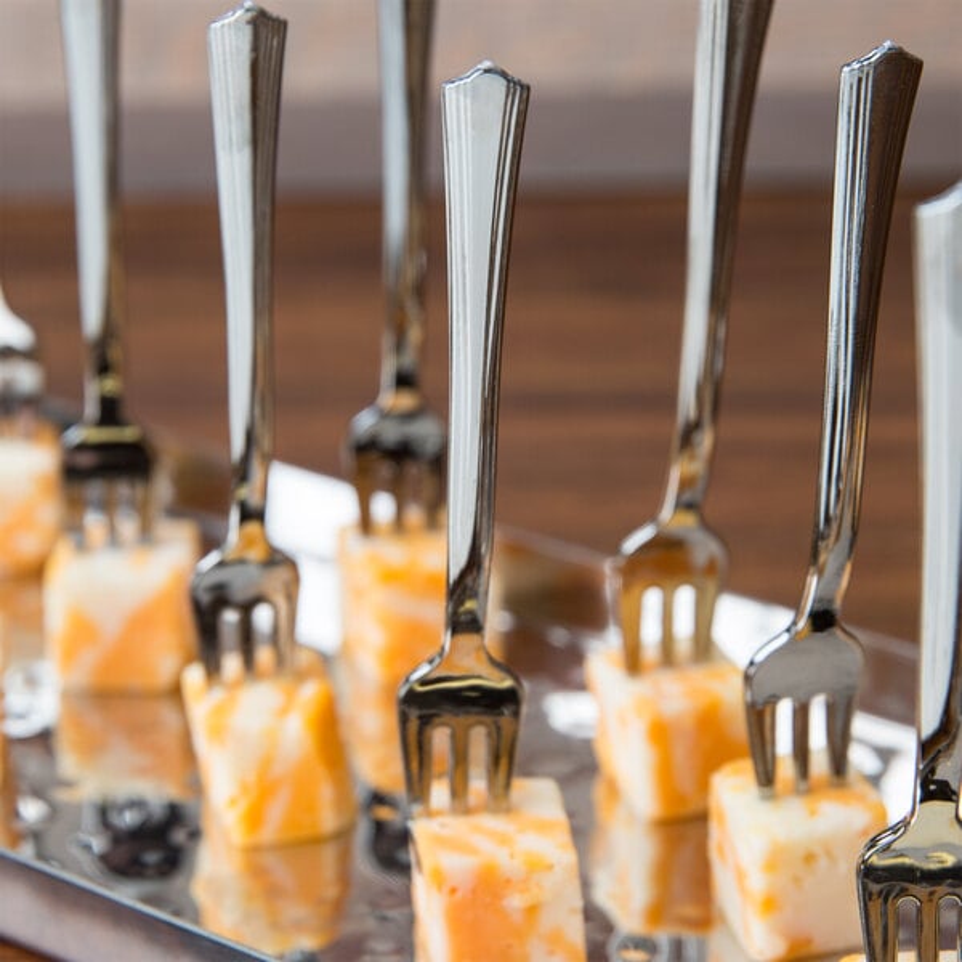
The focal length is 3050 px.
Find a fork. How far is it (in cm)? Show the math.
Pixel: (475, 441)
Opposite edges: (456, 807), (488, 63)
Size in the image = sqrt((488 - 456)^2 + (807 - 63)^2) = 745 px
Actual size ≈ 8.9 cm
Depth = focal length * actual size / size in the image = 3050 * 8.9 / 745 = 36.4 cm
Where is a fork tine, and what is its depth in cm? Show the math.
Pixel: (762, 744)
Opposite edges: (759, 706), (767, 794)
Size in the image = sqrt((767 - 759)^2 + (794 - 706)^2) = 88 px
Actual size ≈ 1.1 cm
Depth = focal length * actual size / size in the image = 3050 * 1.1 / 88 = 38.1 cm
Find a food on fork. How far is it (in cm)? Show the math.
Pixel: (789, 858)
Opposite edges: (786, 765), (789, 957)
Size in the image = sqrt((789 - 786)^2 + (957 - 765)^2) = 192 px
Actual size ≈ 2.5 cm
Depth = focal length * actual size / size in the image = 3050 * 2.5 / 192 = 39.7 cm
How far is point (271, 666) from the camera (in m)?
0.436
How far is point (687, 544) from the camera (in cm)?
42.7
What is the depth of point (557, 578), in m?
0.506
